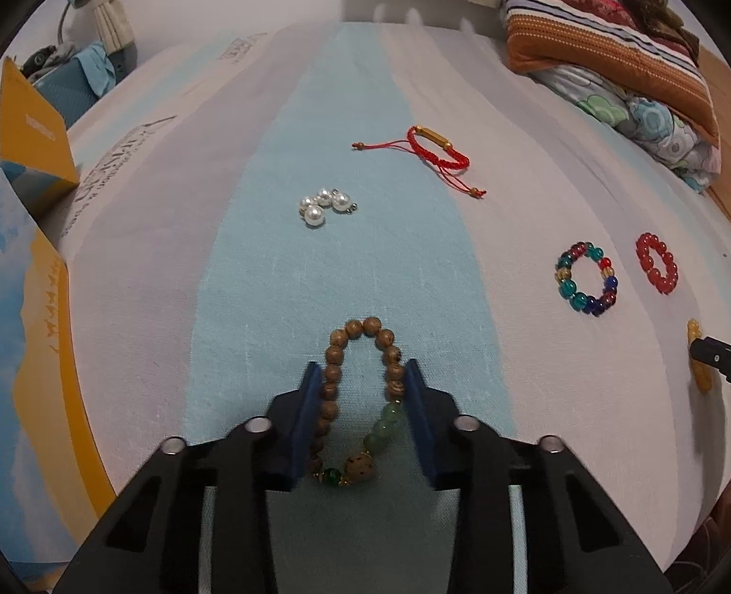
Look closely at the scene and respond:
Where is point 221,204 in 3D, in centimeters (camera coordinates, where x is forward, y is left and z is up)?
(17.5, 9.8, 6.4)

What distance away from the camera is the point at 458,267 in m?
0.152

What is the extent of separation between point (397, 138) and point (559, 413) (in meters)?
0.237

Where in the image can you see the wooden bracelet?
(360,394)

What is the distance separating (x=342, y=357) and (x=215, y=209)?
5.26 inches

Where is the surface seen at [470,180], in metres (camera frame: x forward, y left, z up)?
(0.198, -0.080, 0.088)

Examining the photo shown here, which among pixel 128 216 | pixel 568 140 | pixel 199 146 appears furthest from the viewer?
pixel 568 140

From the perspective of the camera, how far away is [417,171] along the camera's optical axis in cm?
19.9

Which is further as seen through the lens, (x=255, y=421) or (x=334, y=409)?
(x=334, y=409)

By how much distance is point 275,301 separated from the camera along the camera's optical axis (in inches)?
5.37

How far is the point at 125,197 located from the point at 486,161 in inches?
12.85

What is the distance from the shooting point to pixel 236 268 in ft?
0.479

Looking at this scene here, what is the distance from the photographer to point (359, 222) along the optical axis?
0.166 meters

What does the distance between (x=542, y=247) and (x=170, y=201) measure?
0.270 metres

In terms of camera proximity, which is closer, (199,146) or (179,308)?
(179,308)

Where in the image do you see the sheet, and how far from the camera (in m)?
(251, 257), 0.150 m

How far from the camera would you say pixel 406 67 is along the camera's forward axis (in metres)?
0.406

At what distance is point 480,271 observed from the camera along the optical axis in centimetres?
15.1

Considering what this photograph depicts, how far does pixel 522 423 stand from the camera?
11.0 centimetres
